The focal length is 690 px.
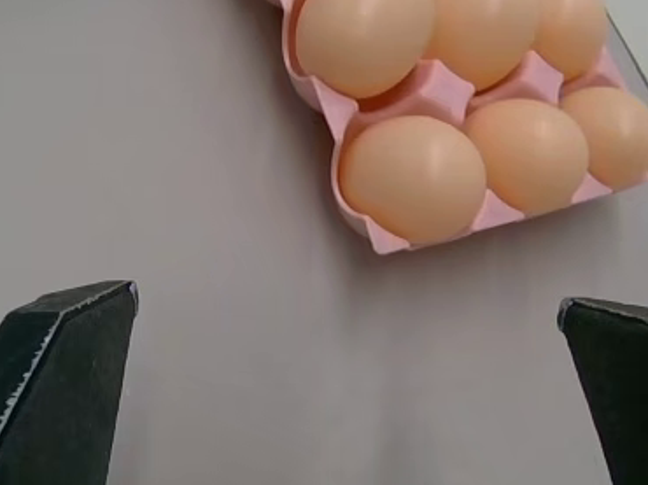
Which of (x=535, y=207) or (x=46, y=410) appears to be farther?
(x=535, y=207)

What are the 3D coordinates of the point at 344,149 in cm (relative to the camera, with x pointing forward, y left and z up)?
(21.2, -0.6, 2.8)

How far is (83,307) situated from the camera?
0.081 meters

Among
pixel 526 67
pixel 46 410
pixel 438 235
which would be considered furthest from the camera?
pixel 526 67

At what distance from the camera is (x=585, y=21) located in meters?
0.256

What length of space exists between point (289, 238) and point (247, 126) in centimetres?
4.2

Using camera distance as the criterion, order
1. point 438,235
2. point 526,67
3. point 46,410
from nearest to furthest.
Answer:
point 46,410
point 438,235
point 526,67

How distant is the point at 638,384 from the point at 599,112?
0.600ft

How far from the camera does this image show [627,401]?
0.086 metres

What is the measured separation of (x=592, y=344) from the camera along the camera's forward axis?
9.7cm

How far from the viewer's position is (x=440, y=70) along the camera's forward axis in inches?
8.85

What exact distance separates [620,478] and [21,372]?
0.073 metres

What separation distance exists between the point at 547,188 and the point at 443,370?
2.61 inches

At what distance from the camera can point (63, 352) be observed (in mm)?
72

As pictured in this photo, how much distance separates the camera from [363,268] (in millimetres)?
222

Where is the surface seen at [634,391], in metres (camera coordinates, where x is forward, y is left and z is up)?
(0.085, -0.038, -0.018)

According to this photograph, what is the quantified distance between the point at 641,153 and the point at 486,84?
0.060 meters

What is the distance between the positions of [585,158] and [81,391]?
19.5 cm

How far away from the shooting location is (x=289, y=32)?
214 mm

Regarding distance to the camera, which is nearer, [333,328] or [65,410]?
[65,410]

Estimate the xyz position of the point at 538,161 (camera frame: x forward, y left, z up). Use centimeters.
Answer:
(22.0, -6.7, 2.5)

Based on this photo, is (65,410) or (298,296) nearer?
(65,410)

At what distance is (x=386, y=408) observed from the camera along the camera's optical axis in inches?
7.88
